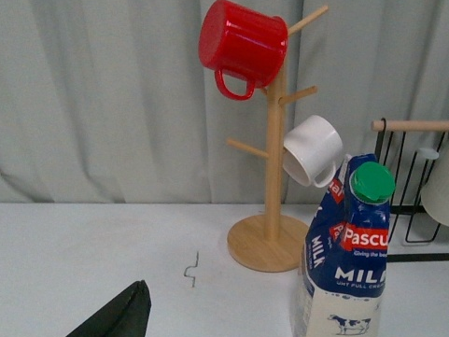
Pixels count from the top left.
> If you nudge a selection box from the cup to the red mug on this image using arrow keys, do you press left or right?
(A) right
(B) left
B
> Which side of the red mug is the inner side, facing the cup, in the image, right or left?
(A) right
(B) left
A
